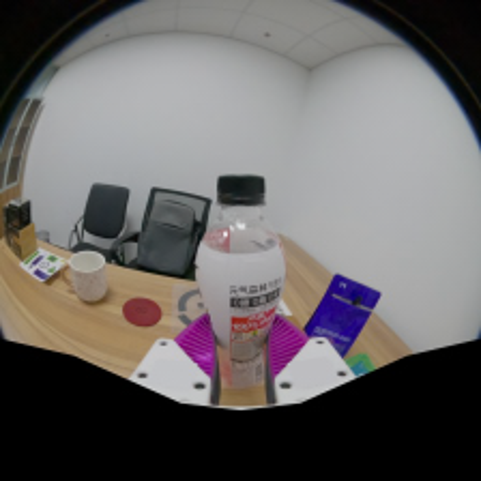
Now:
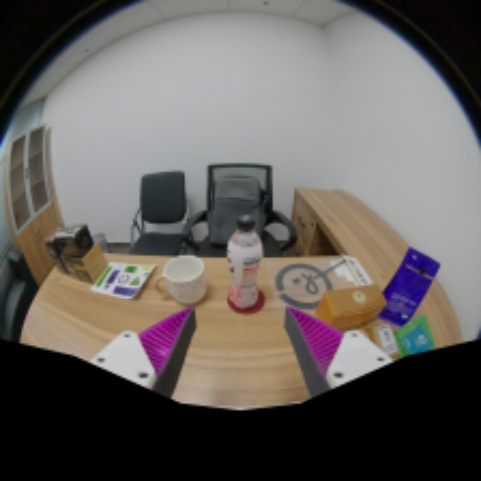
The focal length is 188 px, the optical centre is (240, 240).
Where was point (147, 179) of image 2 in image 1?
[95, 188]
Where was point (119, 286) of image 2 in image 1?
[38, 269]
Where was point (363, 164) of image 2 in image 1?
[306, 209]
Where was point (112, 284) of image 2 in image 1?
[35, 266]
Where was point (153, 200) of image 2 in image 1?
[95, 210]
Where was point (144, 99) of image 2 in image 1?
[120, 108]
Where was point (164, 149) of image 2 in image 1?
[119, 163]
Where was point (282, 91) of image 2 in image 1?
[243, 129]
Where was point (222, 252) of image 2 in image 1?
hidden
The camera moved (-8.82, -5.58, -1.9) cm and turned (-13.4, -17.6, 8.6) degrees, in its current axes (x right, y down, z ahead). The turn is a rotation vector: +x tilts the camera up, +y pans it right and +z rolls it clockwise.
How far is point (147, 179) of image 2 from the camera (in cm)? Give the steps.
Match in image 1: (95, 188)
Lens distortion: too large to triangulate
Depth ≈ 125.1 cm
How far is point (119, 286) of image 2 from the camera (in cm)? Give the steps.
Match in image 1: (38, 269)
Lens distortion: too large to triangulate
Depth ≈ 43.8 cm
